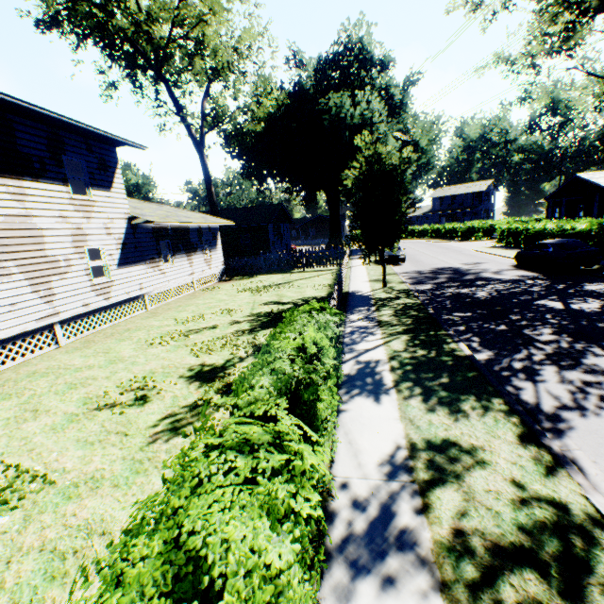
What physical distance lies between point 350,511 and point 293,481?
1843mm

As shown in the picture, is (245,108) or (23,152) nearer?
(23,152)

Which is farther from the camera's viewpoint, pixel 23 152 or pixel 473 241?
pixel 473 241

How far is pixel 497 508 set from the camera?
3566mm

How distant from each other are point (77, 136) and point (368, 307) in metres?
13.9

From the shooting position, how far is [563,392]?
5875mm

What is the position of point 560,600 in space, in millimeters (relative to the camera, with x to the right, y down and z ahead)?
(2289, 2648, 2678)

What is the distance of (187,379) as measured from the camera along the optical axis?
7.80 meters

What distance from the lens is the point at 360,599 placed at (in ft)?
9.25

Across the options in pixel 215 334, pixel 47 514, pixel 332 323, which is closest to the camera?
pixel 47 514

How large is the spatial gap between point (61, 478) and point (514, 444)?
7.02 meters

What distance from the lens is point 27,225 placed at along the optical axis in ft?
34.0

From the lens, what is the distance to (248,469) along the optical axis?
7.65 feet

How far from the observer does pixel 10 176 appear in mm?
9914

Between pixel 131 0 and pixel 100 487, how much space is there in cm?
3508

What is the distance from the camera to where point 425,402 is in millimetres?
5750

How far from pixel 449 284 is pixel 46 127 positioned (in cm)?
1880

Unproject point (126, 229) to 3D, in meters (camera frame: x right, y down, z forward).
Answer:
(-8.61, -3.55, 14.85)

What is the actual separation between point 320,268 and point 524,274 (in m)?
15.0

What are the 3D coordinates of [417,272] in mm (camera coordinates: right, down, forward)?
(7943, -2043, 20750)

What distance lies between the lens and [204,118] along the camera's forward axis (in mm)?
27688

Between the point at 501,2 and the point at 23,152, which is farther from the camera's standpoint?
the point at 501,2

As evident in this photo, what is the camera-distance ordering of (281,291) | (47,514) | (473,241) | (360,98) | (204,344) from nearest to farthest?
(47,514), (204,344), (281,291), (360,98), (473,241)
